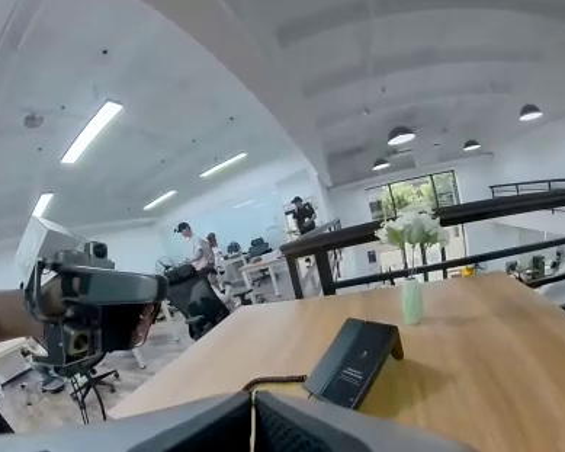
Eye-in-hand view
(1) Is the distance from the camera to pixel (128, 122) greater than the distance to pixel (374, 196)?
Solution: no
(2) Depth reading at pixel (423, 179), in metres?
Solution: ~6.01 metres
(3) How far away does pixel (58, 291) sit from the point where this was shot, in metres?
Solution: ~0.15 metres
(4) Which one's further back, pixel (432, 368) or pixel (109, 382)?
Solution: pixel (109, 382)
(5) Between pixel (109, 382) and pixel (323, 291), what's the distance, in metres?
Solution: ~2.50 metres
